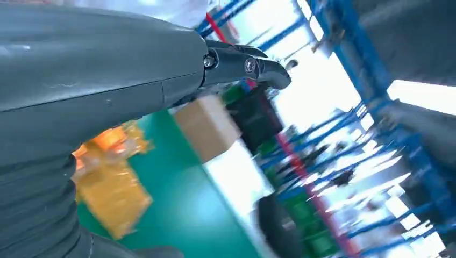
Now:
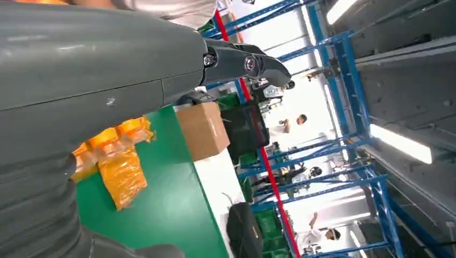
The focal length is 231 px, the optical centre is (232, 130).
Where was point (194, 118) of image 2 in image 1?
[194, 115]
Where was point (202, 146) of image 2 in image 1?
[210, 144]
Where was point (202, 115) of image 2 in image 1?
[201, 110]
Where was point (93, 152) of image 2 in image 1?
hidden
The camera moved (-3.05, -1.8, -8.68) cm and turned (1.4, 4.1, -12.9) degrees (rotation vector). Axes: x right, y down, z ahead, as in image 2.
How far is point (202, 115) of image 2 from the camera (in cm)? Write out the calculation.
In image 1: (201, 110)
Lens distortion: small
Without the rotation = (201, 110) rotated by (-1.4, -4.1, 12.9) degrees = (189, 107)
Shift in x = 189 − 202 = -13 px
Pixels from centre = 189 − 232 = -43 px
Depth = (focal length × move right − pixels from centre × move ahead) ÷ shift = (231 × (-3.05) − (-43) × (-8.68)) ÷ (-13) = (-704.55 − 373.24) ÷ (-13) = -1077.79 ÷ (-13) = 82.9 cm
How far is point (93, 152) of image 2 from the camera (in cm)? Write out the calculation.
In image 1: hidden, so can't triangulate
Depth ≈ 41.3 cm
